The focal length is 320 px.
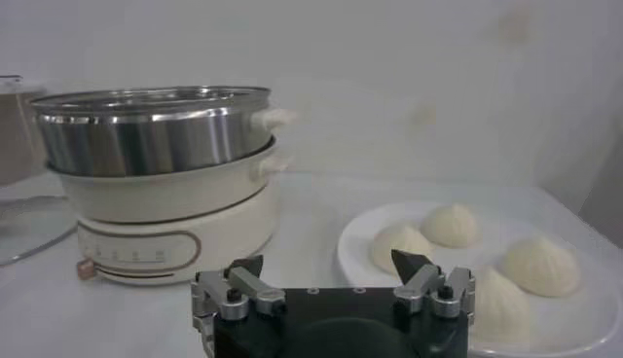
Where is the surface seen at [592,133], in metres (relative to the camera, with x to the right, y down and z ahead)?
(0.557, -0.102, 0.635)

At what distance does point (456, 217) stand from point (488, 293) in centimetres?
17.3

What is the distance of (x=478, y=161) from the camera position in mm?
698

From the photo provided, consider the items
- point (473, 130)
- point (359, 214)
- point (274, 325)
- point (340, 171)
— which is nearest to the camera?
point (274, 325)

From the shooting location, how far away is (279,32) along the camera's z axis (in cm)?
69.0

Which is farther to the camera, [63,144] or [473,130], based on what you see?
[473,130]

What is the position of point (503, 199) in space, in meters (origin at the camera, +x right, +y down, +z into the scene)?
(0.374, 0.030, 0.628)

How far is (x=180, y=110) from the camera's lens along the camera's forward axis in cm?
33.0

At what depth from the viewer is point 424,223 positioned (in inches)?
20.10

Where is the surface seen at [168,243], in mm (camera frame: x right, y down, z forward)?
(-165, 67, 362)

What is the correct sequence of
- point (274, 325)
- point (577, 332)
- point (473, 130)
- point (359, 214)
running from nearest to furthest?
point (274, 325) → point (577, 332) → point (359, 214) → point (473, 130)

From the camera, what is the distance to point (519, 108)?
644mm

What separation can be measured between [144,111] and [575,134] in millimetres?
770

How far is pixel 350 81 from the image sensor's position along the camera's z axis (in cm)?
69.3

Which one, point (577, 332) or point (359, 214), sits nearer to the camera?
point (577, 332)

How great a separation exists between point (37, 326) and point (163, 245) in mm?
153

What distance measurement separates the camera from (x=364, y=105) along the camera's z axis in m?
0.70

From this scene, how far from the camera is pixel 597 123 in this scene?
0.63 m

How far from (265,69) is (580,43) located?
2.034ft

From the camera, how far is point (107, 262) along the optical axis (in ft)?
1.24

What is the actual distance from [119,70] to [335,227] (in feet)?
2.24

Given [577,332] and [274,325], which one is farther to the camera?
[577,332]

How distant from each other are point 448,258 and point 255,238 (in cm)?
26.6
